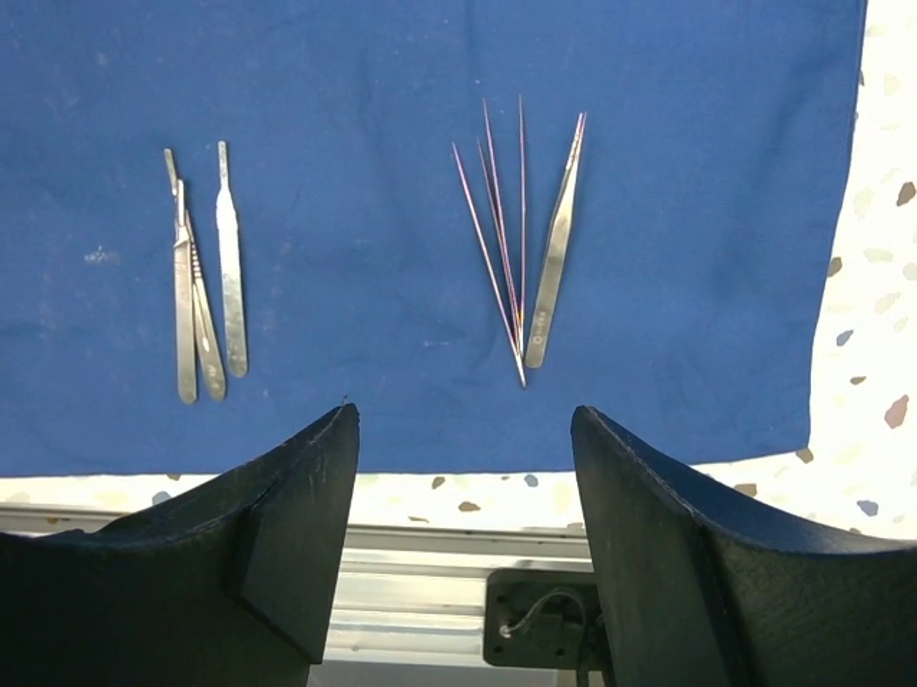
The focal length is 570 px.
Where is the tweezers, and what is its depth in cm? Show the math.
Location: (562, 221)
Edge pixels: (533, 366), (582, 113)
Span in pixels = √((582 - 533)² + (366 - 113)²) = 258 px
Real span ≈ 13.1 cm
Depth = focal length × real span / span in pixels = 570 × 13.1 / 258 = 28.9 cm
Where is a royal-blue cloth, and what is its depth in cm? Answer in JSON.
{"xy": [718, 100], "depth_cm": 27.0}
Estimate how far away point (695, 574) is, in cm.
6.9
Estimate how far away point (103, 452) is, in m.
0.334
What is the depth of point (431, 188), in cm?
28.4
